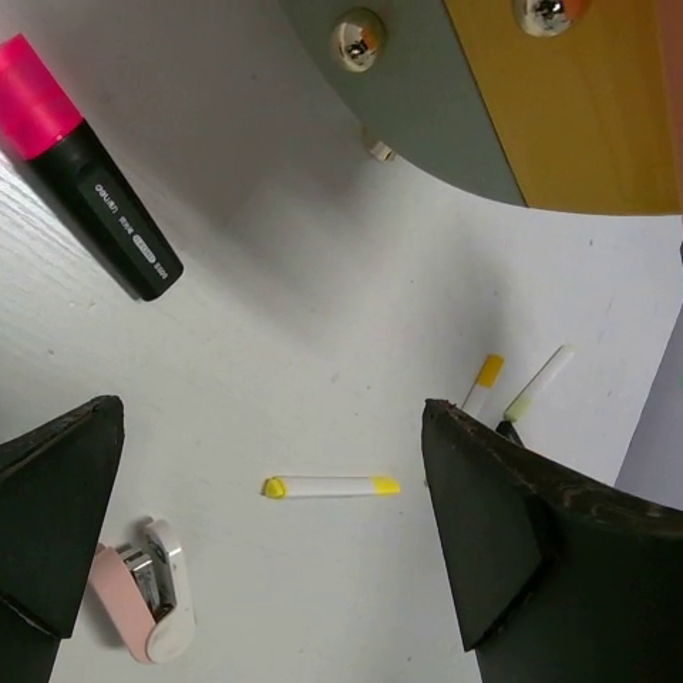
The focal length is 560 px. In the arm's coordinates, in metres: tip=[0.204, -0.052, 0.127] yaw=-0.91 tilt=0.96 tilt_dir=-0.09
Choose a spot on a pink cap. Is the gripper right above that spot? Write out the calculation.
Pink cap: pixel (10, 81)
Going straight down, the gripper lands at: (82, 337)
Error right in the picture ≈ -0.023 m
Error up in the picture ≈ 0.093 m
Picture right, in the arm's axes = (cos(yaw), sin(yaw)) = (cos(-0.91), sin(-0.91)) = (0.614, -0.790)
Picture up, in the arm's axes = (-sin(yaw), cos(yaw)) = (0.790, 0.614)
Move = error right * picture right + error up * picture up = -0.023 * (0.614, -0.790) + 0.093 * (0.790, 0.614) = (0.059, 0.075) m
Target = tip + move = (0.204, -0.052) + (0.059, 0.075) = (0.263, 0.023) m
Length of the move = sqrt(0.059^2 + 0.075^2) = 0.095 m
Lined up (within 0.02 m)? 0.095 >= 0.02, so no
